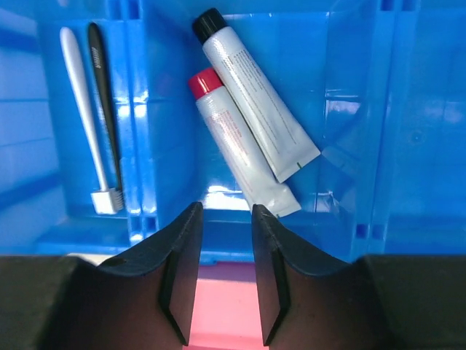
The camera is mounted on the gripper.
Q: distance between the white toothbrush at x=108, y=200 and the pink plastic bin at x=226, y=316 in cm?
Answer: Approximately 19.2 cm
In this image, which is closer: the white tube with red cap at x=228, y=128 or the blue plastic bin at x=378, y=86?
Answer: The blue plastic bin
